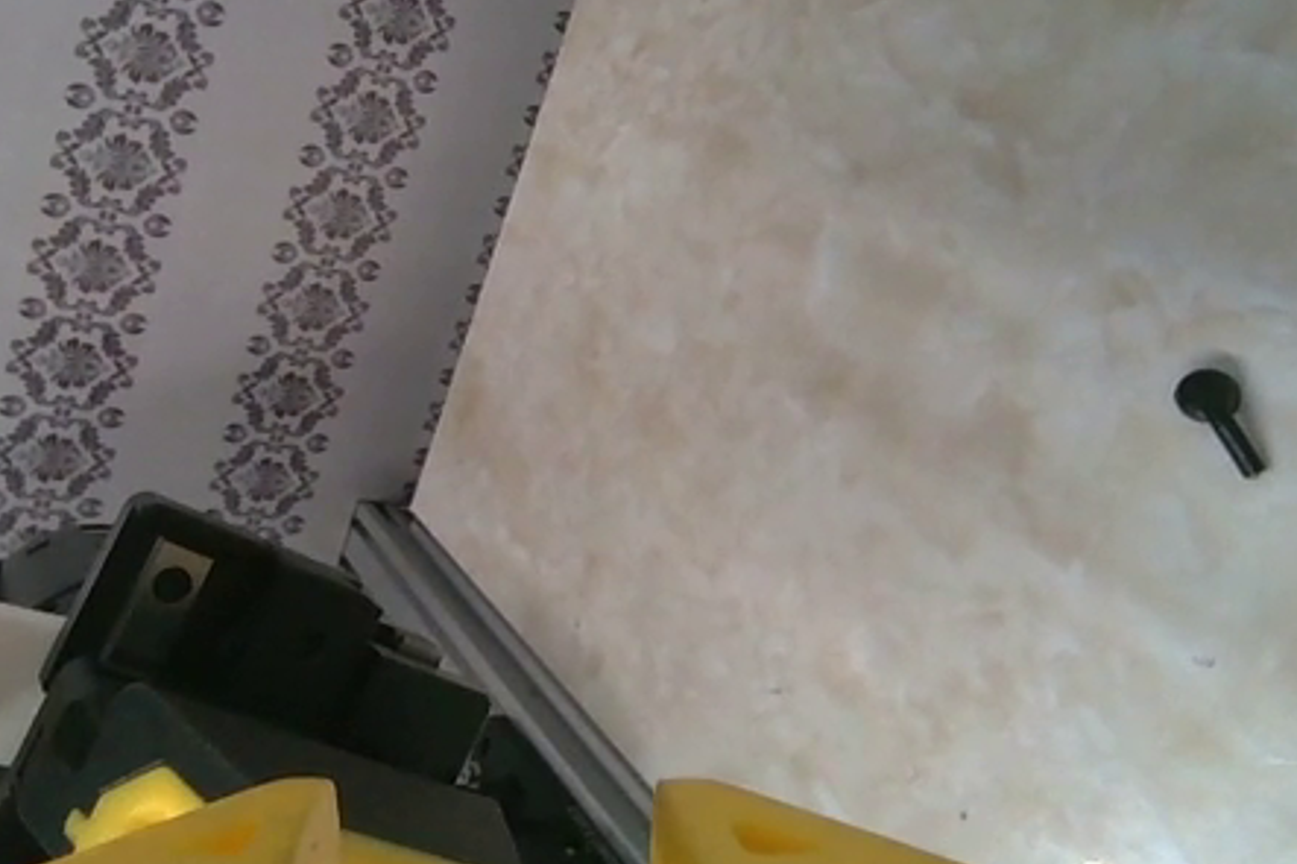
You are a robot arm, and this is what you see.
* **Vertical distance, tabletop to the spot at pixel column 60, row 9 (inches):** 9.8
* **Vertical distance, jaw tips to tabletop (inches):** 11.5
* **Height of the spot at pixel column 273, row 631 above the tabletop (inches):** 10.7
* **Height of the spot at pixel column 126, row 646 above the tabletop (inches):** 11.6
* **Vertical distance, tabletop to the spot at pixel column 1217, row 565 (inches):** 0.0
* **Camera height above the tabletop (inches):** 13.6
